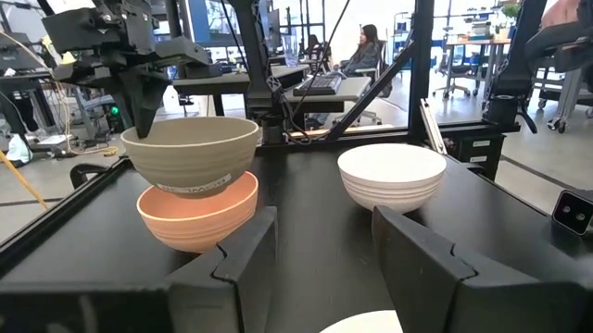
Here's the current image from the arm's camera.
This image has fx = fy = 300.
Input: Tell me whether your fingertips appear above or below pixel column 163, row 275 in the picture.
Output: Above
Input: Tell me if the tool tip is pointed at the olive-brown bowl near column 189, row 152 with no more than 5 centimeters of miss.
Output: No
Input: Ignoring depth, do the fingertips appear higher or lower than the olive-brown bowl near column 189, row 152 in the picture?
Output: Lower
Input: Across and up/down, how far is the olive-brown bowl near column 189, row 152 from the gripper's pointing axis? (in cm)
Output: 11.3 centimeters to the left, then 2.5 centimeters down
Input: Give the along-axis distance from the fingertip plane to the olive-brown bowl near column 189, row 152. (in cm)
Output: Approximately 17.1 centimeters
